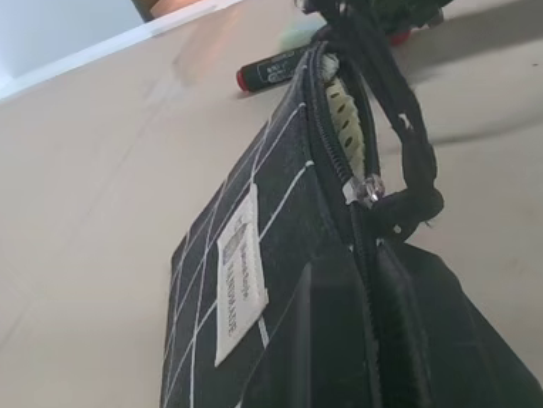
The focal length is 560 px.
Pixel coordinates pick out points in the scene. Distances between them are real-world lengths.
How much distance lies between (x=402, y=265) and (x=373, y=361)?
20 millimetres

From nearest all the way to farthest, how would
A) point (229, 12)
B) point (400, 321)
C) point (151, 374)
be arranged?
point (400, 321)
point (151, 374)
point (229, 12)

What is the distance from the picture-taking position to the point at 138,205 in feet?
1.261

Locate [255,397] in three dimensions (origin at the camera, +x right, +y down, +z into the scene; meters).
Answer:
(-0.002, 0.024, 0.068)

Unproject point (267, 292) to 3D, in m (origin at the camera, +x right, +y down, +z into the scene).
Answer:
(-0.001, 0.020, 0.127)

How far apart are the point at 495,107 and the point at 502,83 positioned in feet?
0.069

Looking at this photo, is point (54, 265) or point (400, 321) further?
point (54, 265)

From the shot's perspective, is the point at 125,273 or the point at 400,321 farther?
the point at 125,273

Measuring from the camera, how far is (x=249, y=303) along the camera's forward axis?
135mm

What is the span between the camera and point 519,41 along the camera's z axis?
1.005 ft

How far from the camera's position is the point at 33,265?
0.392 meters

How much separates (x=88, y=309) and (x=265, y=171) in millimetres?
198

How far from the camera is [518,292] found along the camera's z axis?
0.611 ft

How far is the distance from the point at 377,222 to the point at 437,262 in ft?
0.073

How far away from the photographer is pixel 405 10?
30.7 centimetres

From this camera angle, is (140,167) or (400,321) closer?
(400,321)

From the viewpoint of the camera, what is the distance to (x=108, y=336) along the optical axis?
0.941ft

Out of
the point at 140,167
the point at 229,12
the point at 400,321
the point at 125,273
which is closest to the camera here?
the point at 400,321

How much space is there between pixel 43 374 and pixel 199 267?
0.155 m

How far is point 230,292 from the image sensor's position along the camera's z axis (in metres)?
0.149

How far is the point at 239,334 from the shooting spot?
0.440 ft

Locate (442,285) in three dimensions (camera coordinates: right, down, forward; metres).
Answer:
(0.024, 0.011, 0.075)

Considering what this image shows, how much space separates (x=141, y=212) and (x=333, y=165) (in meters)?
0.273
